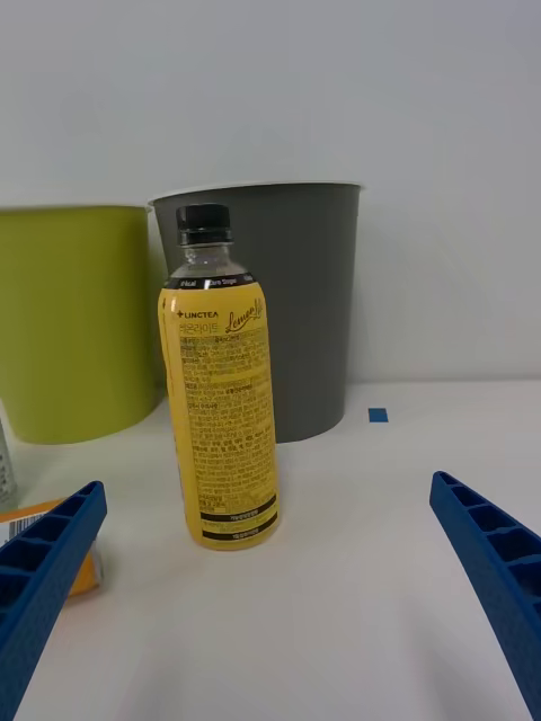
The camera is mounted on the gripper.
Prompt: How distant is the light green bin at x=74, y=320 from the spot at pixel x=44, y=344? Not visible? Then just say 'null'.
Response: approximately 3.5 cm

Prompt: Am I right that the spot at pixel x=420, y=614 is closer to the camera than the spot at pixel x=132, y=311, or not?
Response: yes

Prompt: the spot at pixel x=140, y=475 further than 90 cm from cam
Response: no

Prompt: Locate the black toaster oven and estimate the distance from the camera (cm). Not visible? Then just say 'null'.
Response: null

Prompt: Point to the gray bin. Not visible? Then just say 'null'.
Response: x=300, y=305

